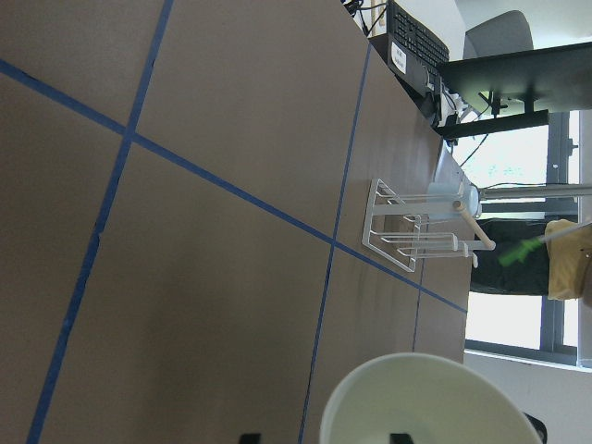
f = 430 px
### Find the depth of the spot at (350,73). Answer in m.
0.825 metres from the camera.

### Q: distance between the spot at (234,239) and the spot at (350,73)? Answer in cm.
roughly 45.2 centimetres

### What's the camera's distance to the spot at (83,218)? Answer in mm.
405 millimetres or so.

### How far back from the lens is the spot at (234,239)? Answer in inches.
The camera is 21.6 inches from the spot at (234,239).

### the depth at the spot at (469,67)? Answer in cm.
It's about 105.0 centimetres away.

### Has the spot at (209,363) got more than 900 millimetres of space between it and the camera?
No

